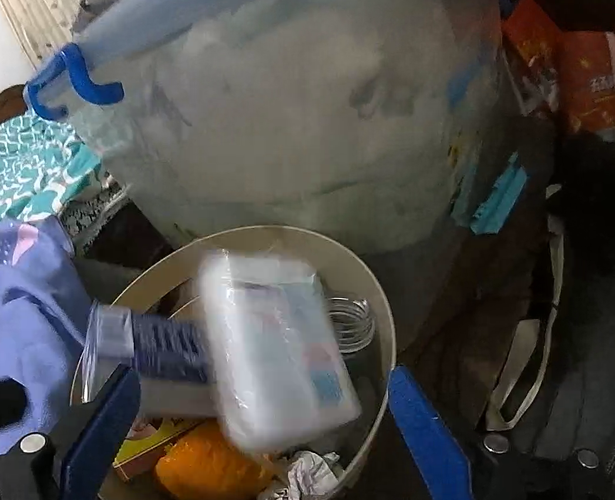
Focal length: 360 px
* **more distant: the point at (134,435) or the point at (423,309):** the point at (423,309)
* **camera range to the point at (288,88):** 16.7 cm
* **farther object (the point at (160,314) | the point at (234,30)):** the point at (160,314)
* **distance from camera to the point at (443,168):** 25.9 cm
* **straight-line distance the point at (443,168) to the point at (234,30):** 18.2 cm
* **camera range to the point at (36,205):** 43.2 cm
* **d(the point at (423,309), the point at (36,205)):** 55.0 cm
